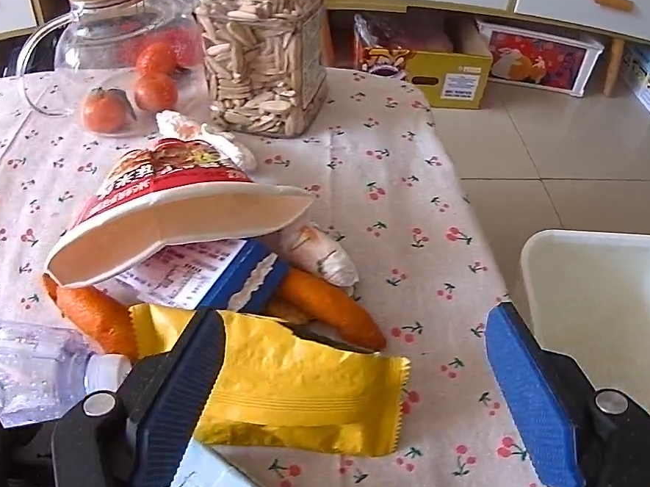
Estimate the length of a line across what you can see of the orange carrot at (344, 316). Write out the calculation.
Physical size ≈ 6.6 cm
Edges: (284, 277), (386, 343)
Apparent size = sqrt((386 - 284)^2 + (343 - 277)^2) = 121 px
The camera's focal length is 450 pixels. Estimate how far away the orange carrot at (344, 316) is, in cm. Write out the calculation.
Depth = focal length * physical size / apparent size = 450 * 6.6 / 121 = 24.5 cm
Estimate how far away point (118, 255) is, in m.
0.206
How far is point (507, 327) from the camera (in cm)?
10.1
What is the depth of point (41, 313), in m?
0.234
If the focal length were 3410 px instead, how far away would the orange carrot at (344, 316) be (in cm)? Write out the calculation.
Depth = focal length * physical size / apparent size = 3410 * 6.6 / 121 = 186.0 cm
